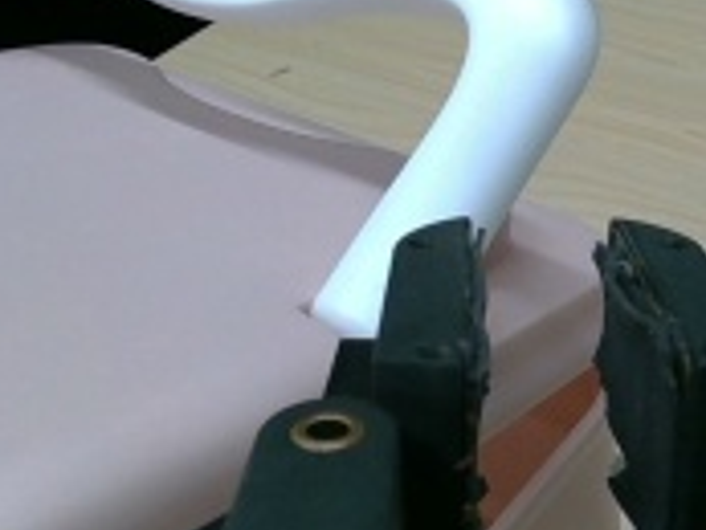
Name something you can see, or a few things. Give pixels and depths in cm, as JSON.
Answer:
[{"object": "handle", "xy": [516, 67], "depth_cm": 11.6}]

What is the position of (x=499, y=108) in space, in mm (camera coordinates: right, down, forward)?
(20, -21, 116)

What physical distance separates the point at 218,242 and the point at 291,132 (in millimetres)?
59

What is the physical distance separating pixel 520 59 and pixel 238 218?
7.5cm

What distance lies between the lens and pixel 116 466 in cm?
9.8

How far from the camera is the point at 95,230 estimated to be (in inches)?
6.79

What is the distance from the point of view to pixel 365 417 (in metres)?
0.070

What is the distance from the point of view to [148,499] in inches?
3.81

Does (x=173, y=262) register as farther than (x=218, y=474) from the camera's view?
Yes

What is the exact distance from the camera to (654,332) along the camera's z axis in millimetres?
78

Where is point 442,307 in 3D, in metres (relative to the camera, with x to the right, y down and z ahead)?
(0.008, 0.004, 0.080)

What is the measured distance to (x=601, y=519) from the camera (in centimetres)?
20.9

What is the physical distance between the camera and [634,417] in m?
0.084

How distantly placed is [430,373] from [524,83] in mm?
57

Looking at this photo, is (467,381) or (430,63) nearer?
(467,381)

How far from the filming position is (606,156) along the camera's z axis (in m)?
0.441

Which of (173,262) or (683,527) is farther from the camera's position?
(173,262)

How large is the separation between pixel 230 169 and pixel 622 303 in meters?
0.124
